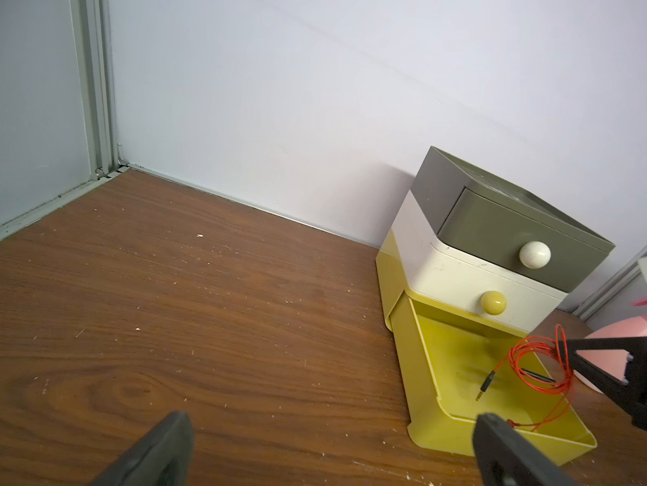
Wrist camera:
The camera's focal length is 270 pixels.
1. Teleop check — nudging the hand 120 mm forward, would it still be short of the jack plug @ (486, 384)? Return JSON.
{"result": true}
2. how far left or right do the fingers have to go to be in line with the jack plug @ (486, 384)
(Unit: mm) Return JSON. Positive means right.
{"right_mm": 189}
